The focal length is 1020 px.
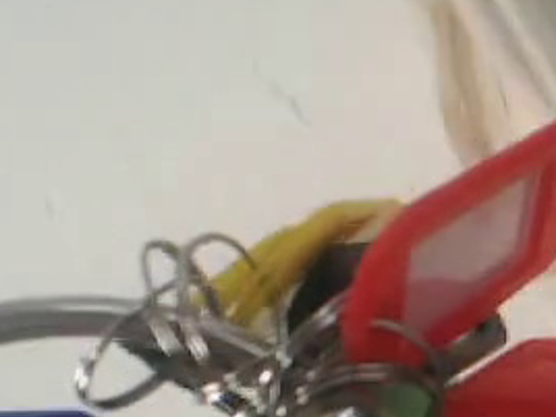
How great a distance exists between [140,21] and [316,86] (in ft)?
0.35

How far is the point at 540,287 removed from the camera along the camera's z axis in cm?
37.9

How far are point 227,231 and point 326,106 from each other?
77 mm

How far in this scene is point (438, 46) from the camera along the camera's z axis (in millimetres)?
414

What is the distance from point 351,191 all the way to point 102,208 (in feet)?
0.46

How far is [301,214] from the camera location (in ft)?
1.54

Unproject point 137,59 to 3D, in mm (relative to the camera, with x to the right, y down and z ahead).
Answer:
(-68, -73, 524)

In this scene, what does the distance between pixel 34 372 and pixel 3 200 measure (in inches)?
3.62

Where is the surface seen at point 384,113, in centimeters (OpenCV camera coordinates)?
(4.7, -4.2, 45.3)

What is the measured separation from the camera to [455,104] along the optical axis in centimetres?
40.6

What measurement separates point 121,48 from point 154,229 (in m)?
0.09

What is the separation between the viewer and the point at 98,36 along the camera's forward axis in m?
0.54

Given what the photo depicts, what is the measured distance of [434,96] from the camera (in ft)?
1.45

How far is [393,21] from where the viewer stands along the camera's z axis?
454 mm

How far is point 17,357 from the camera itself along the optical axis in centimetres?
55.0

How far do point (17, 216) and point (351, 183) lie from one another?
193 mm

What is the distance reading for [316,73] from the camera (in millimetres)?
472

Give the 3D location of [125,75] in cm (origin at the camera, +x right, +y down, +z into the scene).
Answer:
(-7.4, -6.5, 52.7)
